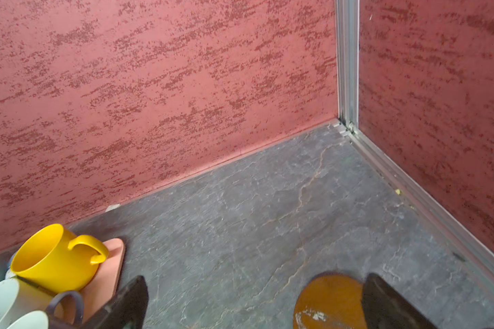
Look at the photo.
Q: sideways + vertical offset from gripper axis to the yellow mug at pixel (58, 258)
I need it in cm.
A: Move 30 centimetres to the left and 21 centimetres down.
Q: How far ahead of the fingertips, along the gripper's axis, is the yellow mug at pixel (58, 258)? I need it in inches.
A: About 8 inches along the axis.
